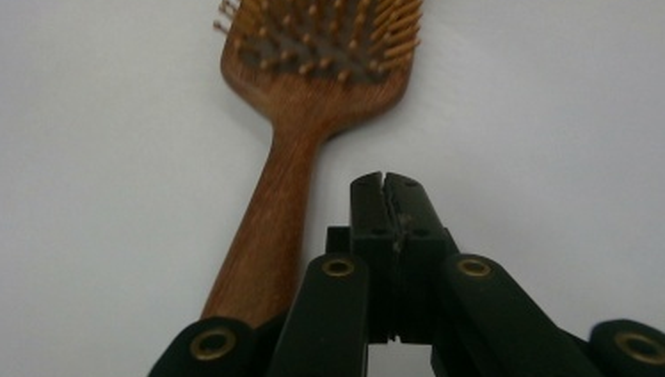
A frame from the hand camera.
The depth of the spot at [312, 123] is 15.1 centimetres.
Measured from the camera, the spot at [82, 86] sits behind the brush handle at pixel [264, 240] by 4.8 centimetres.
The actual distance between the brush handle at pixel [264, 240] and the spot at [312, 123] is close to 5.0 centimetres.
Seen from the camera, the spot at [256, 301] lies at a depth of 11.9 centimetres.
Seen from the camera, the spot at [582, 317] lies at a depth of 13.6 centimetres.
Between the spot at [582, 317] and the spot at [73, 228], the distance is 19.2 centimetres.
For the spot at [70, 134] versus the spot at [518, 13], the deeper object is the spot at [518, 13].
The z-distance from the camera to the spot at [73, 228] is 15.0 centimetres.
